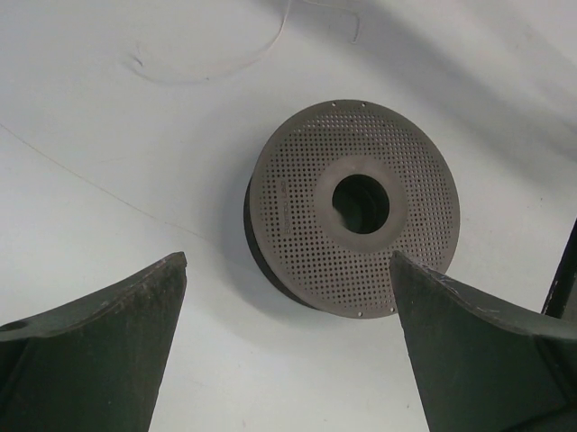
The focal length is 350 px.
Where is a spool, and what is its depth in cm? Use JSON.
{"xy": [352, 186], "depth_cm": 36.3}
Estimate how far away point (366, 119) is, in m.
0.33
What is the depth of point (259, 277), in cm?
34.8
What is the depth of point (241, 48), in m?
0.39
